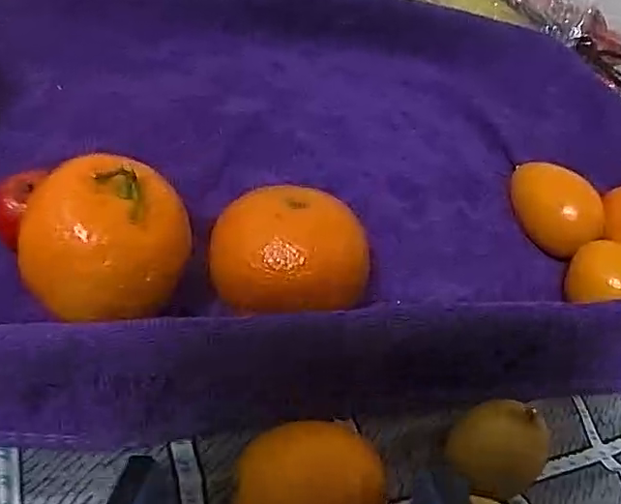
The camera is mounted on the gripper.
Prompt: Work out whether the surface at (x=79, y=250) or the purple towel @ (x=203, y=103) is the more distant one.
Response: The purple towel @ (x=203, y=103).

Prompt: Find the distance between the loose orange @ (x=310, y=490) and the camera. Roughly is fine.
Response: 11 centimetres.

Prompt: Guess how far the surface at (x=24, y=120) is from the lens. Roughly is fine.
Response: 20 centimetres.

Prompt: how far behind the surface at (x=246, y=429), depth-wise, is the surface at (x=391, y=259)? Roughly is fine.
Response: 6 centimetres.

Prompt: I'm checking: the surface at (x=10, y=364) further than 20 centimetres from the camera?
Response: Nope.

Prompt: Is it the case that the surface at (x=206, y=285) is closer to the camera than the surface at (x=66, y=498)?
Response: Nope.

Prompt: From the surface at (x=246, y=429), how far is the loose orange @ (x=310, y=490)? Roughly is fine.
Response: 3 centimetres.

